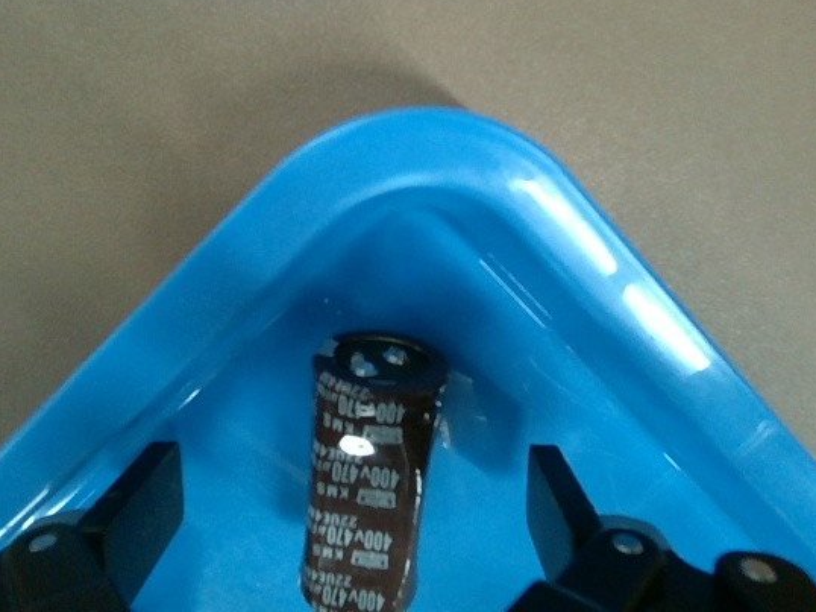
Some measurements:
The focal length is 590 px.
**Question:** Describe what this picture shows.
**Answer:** A dark brown capacitor lies in the corner of a shiny blue plastic tray on a brownish-grey surface, with two black gripper fingers at the lower edges of the view.

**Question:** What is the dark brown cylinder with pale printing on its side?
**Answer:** It is an electrolytic capacitor.

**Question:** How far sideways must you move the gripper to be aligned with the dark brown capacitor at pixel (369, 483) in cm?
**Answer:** 0.6 centimetres right, roughly.

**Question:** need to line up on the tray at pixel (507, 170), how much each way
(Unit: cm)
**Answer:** Just 3.0 centimetres right and 8.2 centimetres up.

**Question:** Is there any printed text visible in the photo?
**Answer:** Yes, there is pale printed text visible in the photo.

